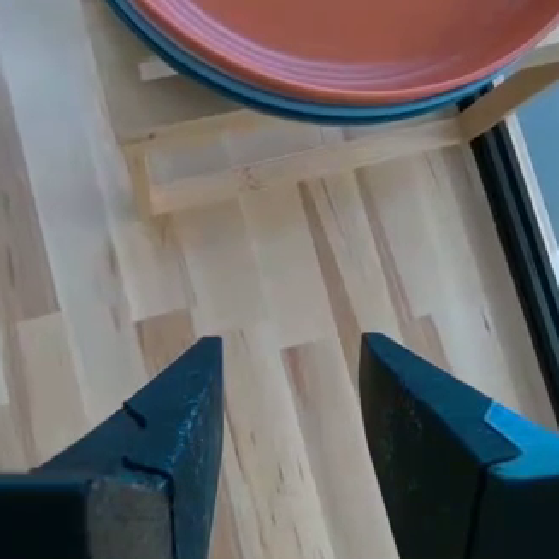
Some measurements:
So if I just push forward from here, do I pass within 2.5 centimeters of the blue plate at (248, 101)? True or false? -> False.
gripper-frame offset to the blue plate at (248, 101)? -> Left: 0.8 centimeters; up: 4.1 centimeters; forward: 9.9 centimeters.
